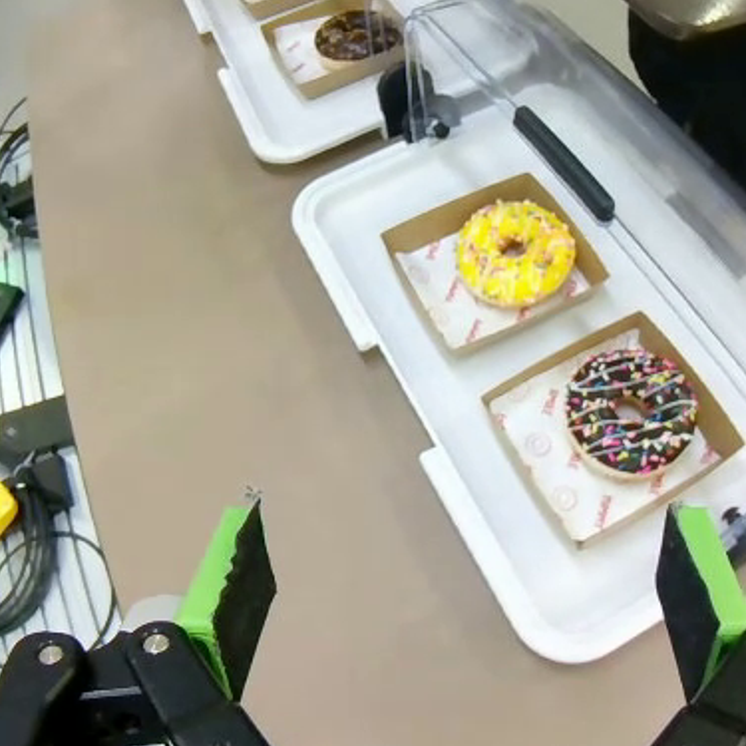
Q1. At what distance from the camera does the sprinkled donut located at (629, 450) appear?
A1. Estimated at 464 mm.

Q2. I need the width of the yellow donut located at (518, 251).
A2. I'd estimate 92 mm.

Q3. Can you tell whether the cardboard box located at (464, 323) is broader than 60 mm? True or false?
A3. True.

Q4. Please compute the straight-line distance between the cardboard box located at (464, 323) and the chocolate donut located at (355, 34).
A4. It comes to 375 mm.

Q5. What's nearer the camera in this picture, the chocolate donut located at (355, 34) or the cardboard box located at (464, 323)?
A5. The cardboard box is in front.

